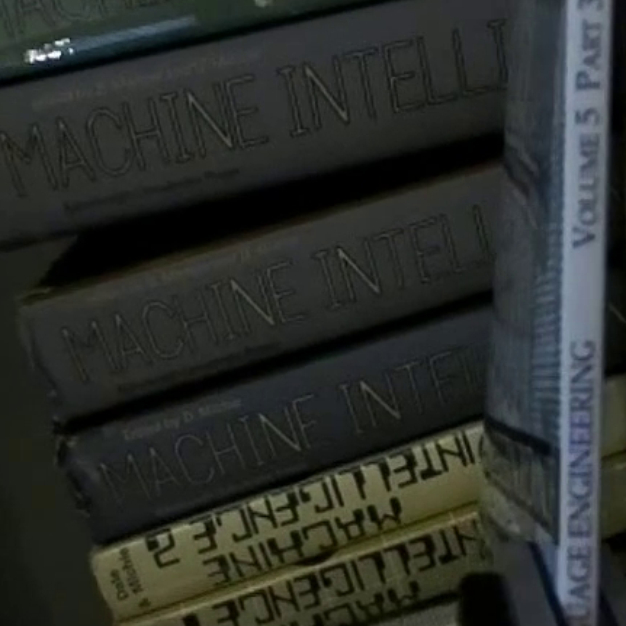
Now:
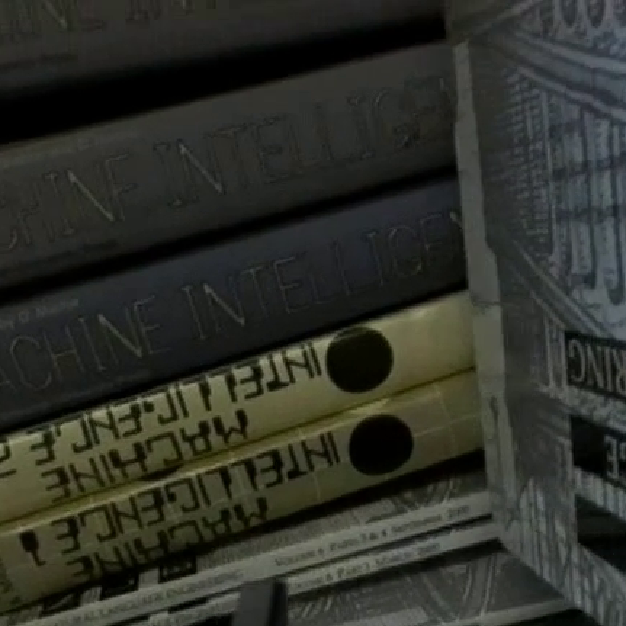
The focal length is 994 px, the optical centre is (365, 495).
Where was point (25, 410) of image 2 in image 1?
[188, 503]
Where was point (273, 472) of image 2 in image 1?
[426, 557]
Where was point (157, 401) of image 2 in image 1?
[313, 491]
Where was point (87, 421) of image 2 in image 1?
[246, 511]
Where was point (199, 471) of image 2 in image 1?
[353, 556]
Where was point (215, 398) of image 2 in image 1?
[370, 487]
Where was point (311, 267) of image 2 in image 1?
[465, 360]
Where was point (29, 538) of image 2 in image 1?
[191, 620]
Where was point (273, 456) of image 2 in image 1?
[426, 541]
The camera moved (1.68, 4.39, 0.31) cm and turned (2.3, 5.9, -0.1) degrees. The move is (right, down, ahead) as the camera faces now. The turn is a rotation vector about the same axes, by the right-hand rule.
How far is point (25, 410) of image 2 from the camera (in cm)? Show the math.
Same point in image 1: (188, 503)
Lens distortion: small
Without the rotation = (188, 503) rotated by (-2.3, -5.9, 0.1) degrees = (80, 543)
Parallax in y = 543 - 410 = 133 px
Pixels from centre = 543 - 495 = 48 px
Depth = (focal length * move down - pixels from centre * move ahead) / parallax = (994 * 4.39 - 48 * 0.31) / 133 = (4363.66 - 14.88) / 133 = 4348.78 / 133 = 32.7 cm
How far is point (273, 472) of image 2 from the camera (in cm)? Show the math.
Same point in image 1: (426, 557)
Lens distortion: small
Without the rotation = (426, 557) rotated by (-2.3, -5.9, 0.1) degrees = (323, 597)
Parallax in y = 597 - 472 = 125 px
Pixels from centre = 597 - 495 = 102 px
Depth = (focal length * move down - pixels from centre * move ahead) / parallax = (994 * 4.39 - 102 * 0.31) / 125 = (4363.66 - 31.62) / 125 = 4332.04 / 125 = 34.7 cm
